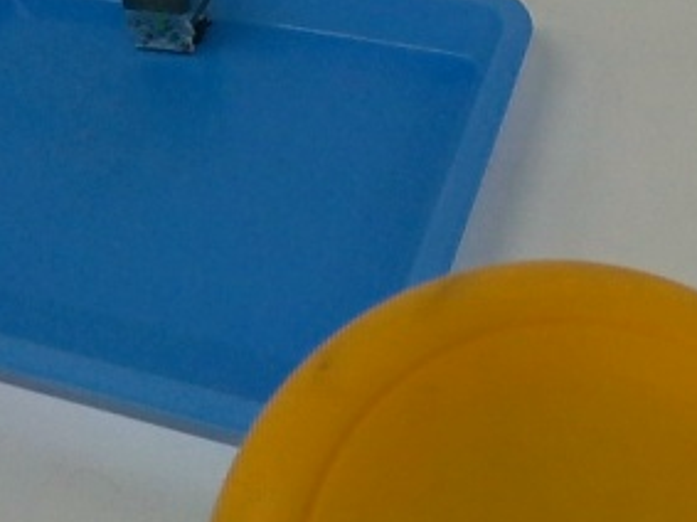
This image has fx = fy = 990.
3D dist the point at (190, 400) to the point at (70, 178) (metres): 0.161
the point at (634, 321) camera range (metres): 0.076
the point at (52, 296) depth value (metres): 0.401
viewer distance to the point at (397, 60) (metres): 0.482
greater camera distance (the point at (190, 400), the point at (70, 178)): point at (70, 178)
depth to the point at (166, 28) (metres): 0.485
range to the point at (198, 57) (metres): 0.494
